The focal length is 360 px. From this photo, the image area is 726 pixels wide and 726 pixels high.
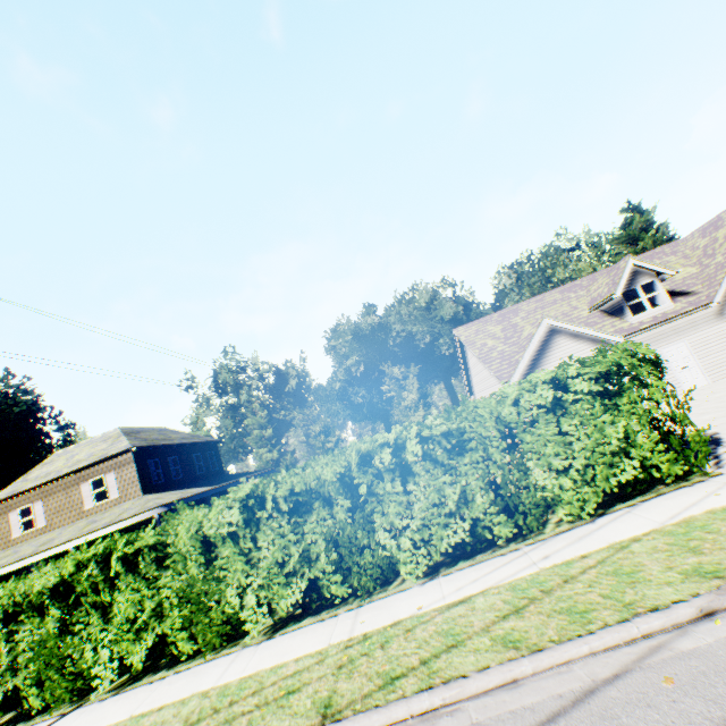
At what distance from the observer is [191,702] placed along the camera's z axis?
638 centimetres

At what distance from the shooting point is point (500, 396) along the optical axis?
8312 millimetres

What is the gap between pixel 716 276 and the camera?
17.6 metres

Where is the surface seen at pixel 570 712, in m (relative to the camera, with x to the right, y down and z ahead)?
(2.08, 3.52, 3.65)

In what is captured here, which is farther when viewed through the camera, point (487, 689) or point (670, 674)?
point (487, 689)

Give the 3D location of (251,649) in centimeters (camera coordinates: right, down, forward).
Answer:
(-233, 597, 756)

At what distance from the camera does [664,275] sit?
18.0 metres

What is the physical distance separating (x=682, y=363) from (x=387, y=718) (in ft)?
65.9

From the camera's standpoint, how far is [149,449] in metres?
23.8

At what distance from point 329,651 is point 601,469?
6343 mm

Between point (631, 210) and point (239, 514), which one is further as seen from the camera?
point (631, 210)

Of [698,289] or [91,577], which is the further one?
[698,289]

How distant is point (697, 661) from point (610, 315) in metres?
18.9

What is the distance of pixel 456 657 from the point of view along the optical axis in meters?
4.91

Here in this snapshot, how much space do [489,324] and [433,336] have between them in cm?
4480

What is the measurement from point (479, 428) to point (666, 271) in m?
16.5

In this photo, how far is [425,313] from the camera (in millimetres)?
64562

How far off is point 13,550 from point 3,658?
58.8 ft

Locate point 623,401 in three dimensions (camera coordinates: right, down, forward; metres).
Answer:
(5.69, 0.83, 7.93)

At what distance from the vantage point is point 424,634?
5711 millimetres

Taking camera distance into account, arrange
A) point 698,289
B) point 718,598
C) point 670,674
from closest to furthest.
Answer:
point 670,674 < point 718,598 < point 698,289

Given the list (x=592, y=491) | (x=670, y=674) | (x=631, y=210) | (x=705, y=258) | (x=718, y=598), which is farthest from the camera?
(x=631, y=210)

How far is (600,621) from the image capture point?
4559mm
